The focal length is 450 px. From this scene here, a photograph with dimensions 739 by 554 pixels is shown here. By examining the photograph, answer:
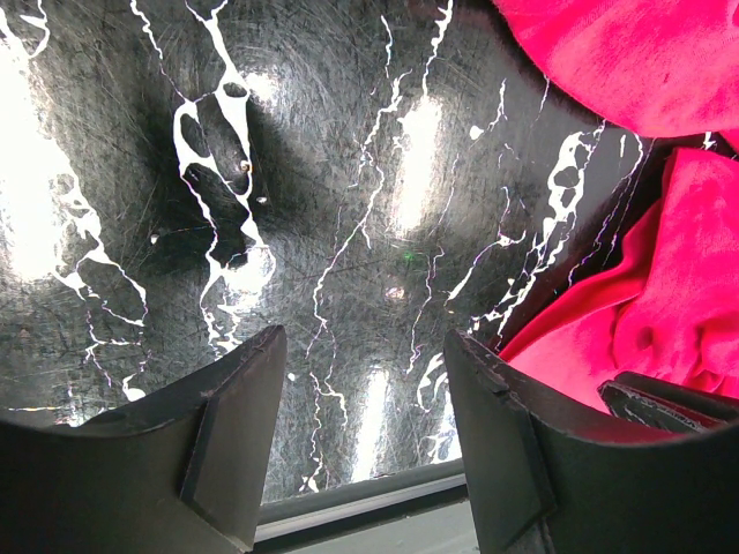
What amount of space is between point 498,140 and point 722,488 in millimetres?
175

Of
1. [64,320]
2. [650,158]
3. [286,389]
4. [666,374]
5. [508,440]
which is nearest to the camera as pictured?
[508,440]

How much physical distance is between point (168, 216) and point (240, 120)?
0.134ft

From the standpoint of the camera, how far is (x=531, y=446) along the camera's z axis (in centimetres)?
7.3

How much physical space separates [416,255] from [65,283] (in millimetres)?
134

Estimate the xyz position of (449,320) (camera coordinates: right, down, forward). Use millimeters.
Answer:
(40, 20, 229)

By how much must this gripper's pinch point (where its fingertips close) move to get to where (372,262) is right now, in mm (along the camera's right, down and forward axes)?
(2, -27, 45)

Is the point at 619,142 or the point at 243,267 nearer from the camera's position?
the point at 243,267

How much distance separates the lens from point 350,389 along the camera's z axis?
0.222 metres

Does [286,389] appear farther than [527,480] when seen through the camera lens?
Yes

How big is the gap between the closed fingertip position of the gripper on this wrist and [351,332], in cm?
5.8

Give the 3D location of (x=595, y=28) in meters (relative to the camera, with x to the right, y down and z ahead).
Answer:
(0.082, -0.092, 0.162)

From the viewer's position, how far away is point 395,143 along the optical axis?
0.573 ft

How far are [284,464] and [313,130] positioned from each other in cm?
16.3

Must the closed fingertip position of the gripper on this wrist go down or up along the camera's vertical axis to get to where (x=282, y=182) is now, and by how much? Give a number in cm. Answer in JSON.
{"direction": "up", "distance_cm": 5.5}

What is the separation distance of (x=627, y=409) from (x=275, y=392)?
0.225 metres

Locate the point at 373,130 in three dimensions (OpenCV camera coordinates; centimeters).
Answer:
(0.1, -5.6, 16.9)

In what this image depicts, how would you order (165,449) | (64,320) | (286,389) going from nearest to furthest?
(165,449)
(64,320)
(286,389)

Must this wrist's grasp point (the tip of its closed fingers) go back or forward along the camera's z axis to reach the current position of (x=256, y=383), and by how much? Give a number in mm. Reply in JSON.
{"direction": "back", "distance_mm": 38}

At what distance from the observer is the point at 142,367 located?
173 mm

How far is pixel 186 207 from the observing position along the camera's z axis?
0.154m

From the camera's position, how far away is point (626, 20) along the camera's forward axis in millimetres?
162

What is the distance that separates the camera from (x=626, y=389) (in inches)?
10.71

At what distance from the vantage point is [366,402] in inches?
9.09

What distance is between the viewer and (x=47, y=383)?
0.529 ft

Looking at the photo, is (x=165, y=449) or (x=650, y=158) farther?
(x=650, y=158)

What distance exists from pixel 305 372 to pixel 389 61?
5.26 inches
